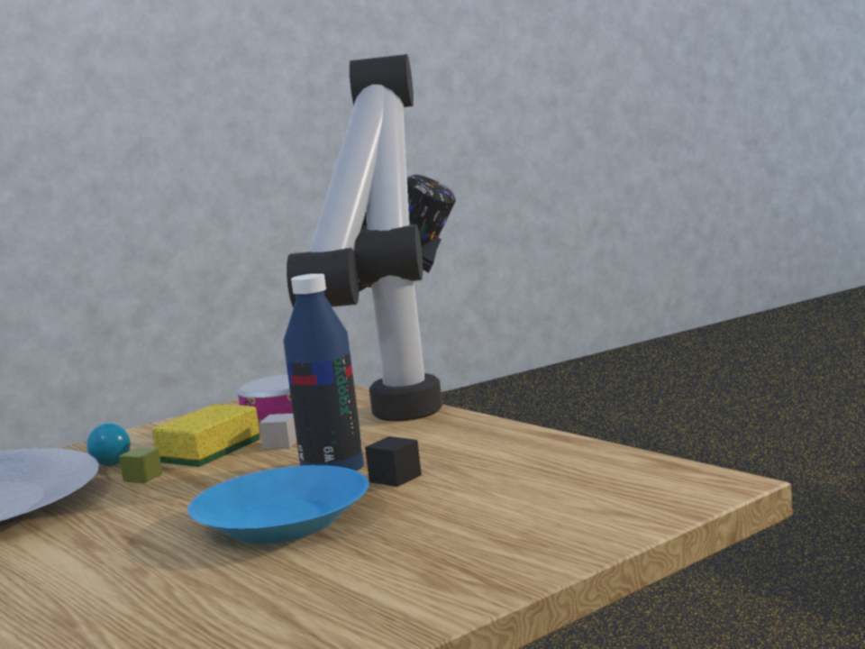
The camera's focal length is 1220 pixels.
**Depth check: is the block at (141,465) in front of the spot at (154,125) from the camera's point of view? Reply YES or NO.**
YES.

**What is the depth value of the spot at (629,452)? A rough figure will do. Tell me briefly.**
Close to 4 feet.

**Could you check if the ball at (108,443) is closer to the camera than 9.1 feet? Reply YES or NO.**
YES.

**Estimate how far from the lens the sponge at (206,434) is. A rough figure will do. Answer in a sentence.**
It's about 4 feet away.

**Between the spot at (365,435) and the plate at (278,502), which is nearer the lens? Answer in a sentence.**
Pretty sure it's the plate at (278,502).

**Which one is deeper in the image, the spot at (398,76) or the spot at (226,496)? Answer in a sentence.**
The spot at (398,76) is deeper.

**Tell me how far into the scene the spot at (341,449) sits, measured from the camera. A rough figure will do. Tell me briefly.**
Roughly 4 feet from the viewpoint.

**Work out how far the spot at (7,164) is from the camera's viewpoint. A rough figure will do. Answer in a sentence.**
It's 12 feet away.

